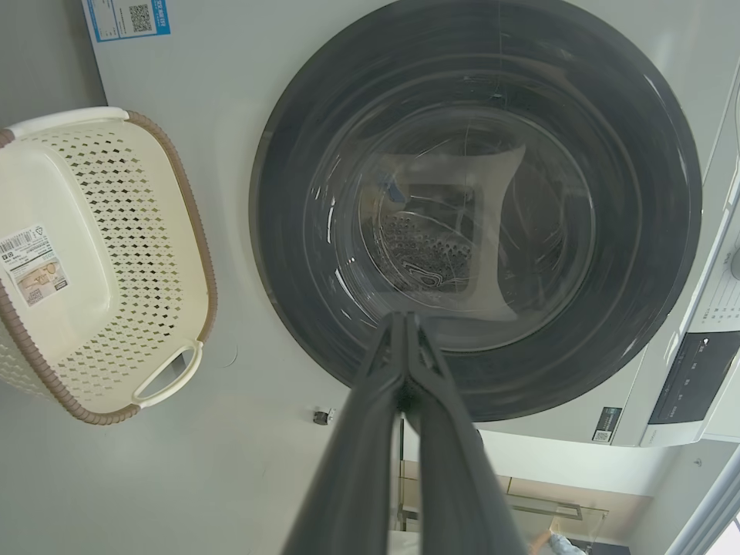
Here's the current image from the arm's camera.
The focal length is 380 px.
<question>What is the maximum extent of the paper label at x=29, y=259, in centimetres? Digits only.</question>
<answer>7.6</answer>
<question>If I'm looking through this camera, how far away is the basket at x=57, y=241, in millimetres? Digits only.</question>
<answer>423</answer>
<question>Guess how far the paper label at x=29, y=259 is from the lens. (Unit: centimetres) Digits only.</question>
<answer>39.4</answer>
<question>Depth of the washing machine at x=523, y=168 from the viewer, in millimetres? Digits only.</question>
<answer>404</answer>
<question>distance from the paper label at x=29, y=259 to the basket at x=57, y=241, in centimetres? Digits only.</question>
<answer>3.7</answer>
